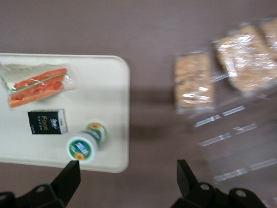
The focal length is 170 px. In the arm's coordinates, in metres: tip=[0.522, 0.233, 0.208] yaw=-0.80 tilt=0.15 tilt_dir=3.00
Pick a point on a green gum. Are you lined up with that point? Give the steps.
Green gum: at (84, 145)
Going straight down, the gripper lands at: (148, 107)
Gap right in the picture: about -0.111 m
Gap up in the picture: about -0.054 m
Picture right, in the arm's axes = (cos(yaw), sin(yaw)) = (cos(-0.80), sin(-0.80)) = (0.697, -0.717)
Picture up, in the arm's axes = (-sin(yaw), cos(yaw)) = (0.717, 0.697)
Move = gap right * picture right + gap up * picture up = -0.111 * (0.697, -0.717) + (-0.054) * (0.717, 0.697) = (-0.116, 0.042) m
New position = tip + move = (0.522, 0.233) + (-0.116, 0.042) = (0.406, 0.275) m
Length of the move = sqrt((-0.116)^2 + 0.042^2) = 0.123 m
Lined up (within 0.02 m)? 0.123 >= 0.02, so no
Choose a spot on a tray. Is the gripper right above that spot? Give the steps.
Tray: at (110, 95)
Going straight down, the gripper lands at: (148, 107)
Gap right in the picture: about -0.080 m
Gap up in the picture: about 0.025 m
Picture right, in the arm's axes = (cos(yaw), sin(yaw)) = (cos(-0.80), sin(-0.80)) = (0.697, -0.717)
Picture up, in the arm's axes = (-sin(yaw), cos(yaw)) = (0.717, 0.697)
Move = gap right * picture right + gap up * picture up = -0.080 * (0.697, -0.717) + 0.025 * (0.717, 0.697) = (-0.038, 0.075) m
New position = tip + move = (0.522, 0.233) + (-0.038, 0.075) = (0.484, 0.308) m
Length of the move = sqrt((-0.038)^2 + 0.075^2) = 0.084 m
Lined up (within 0.02 m)? 0.084 >= 0.02, so no
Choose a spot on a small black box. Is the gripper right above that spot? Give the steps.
Small black box: at (46, 122)
Going straight down, the gripper lands at: (148, 107)
Gap right in the picture: about -0.217 m
Gap up in the picture: about -0.027 m
Picture right, in the arm's axes = (cos(yaw), sin(yaw)) = (cos(-0.80), sin(-0.80)) = (0.697, -0.717)
Picture up, in the arm's axes = (-sin(yaw), cos(yaw)) = (0.717, 0.697)
Move = gap right * picture right + gap up * picture up = -0.217 * (0.697, -0.717) + (-0.027) * (0.717, 0.697) = (-0.171, 0.137) m
New position = tip + move = (0.522, 0.233) + (-0.171, 0.137) = (0.351, 0.370) m
Length of the move = sqrt((-0.171)^2 + 0.137^2) = 0.219 m
Lined up (within 0.02 m)? 0.219 >= 0.02, so no
